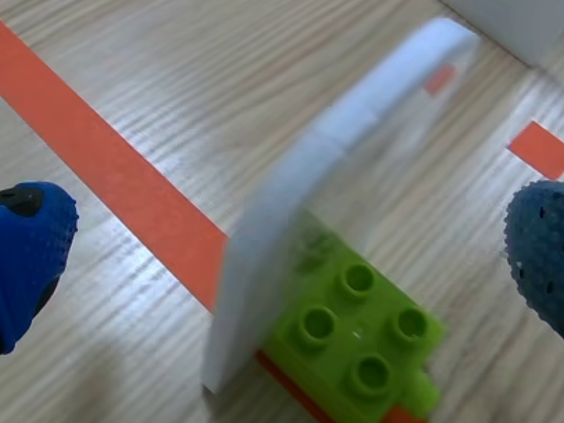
(1) How far away does the lime-green brick at column 362, row 343 sit from the point where this was shot? A rough figure will do.
Solution: 13 cm.
(2) Is the spot at pixel column 487, row 419 more remote from the camera than the spot at pixel column 505, row 196? (Y/N)
Solution: N.
(3) Out of the spot at pixel column 426, row 326 and the spot at pixel column 196, row 143, which one is the farther away?
Solution: The spot at pixel column 196, row 143.
(4) Q: distance between the spot at pixel column 505, row 196 and the spot at pixel column 426, row 326? A rough figure will do.
Solution: 7 cm.
